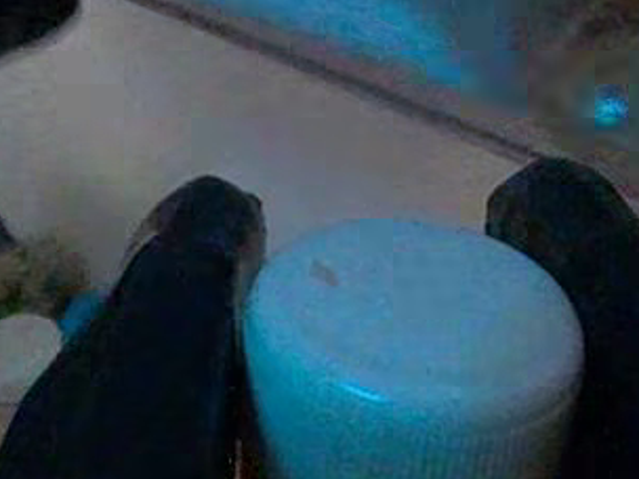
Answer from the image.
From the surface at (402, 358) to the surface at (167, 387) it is 17 mm.
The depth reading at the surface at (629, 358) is 66 mm.
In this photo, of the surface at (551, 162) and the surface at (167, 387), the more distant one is the surface at (551, 162).
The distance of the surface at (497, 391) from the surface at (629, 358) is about 12 mm.
